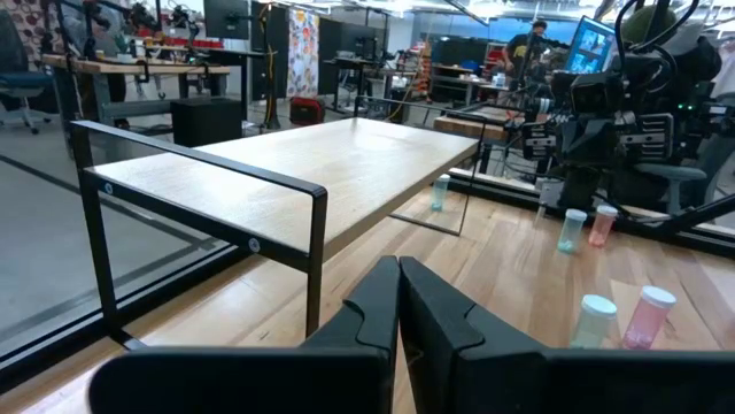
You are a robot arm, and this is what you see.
How far is the white cap at (657, 297) laterally from where the fingertips are in cm? -> right: 25.0
What's the approach distance from the fingertips to the white cap at (657, 297) in cm? -> 19.2
